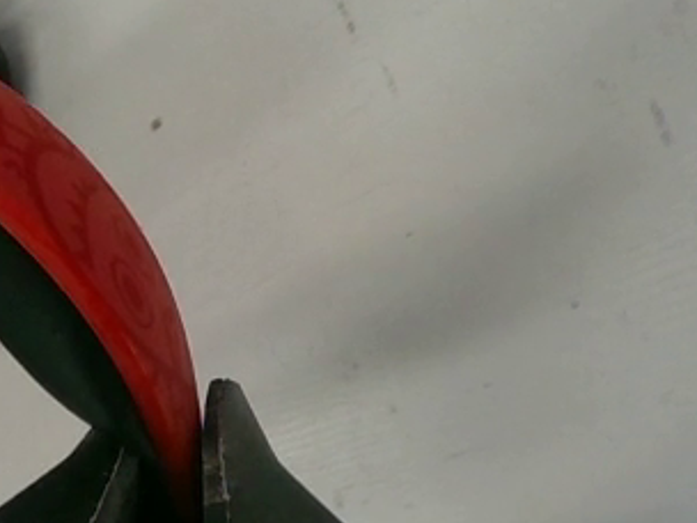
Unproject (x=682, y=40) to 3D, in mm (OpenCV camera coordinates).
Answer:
(106, -71, 309)

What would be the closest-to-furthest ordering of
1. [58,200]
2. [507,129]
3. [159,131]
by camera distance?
[58,200] < [507,129] < [159,131]

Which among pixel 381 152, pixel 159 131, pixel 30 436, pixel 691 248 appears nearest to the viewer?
pixel 691 248

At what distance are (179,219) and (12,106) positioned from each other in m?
0.324

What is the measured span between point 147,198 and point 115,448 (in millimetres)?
335

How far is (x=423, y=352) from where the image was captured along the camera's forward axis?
0.354 metres

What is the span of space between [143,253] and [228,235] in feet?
0.973

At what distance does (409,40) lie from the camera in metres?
0.361

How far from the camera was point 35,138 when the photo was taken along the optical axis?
10.2 centimetres

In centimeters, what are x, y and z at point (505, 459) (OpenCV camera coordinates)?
(5.6, 7.3, 33.5)

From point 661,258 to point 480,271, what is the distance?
63mm

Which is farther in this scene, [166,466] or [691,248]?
[691,248]

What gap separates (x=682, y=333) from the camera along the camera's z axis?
305 millimetres

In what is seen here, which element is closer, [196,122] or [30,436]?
[196,122]

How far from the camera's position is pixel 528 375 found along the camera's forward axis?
331mm

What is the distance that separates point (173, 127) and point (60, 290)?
34.2 centimetres

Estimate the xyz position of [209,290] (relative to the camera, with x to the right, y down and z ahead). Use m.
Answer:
(-0.064, 0.013, 0.411)

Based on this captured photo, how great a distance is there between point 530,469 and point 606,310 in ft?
0.205

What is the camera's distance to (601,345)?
31.8cm

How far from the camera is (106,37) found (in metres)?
0.453

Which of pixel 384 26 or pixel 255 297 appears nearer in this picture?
pixel 384 26

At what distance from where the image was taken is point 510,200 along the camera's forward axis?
1.107 feet

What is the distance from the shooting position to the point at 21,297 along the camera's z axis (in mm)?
97
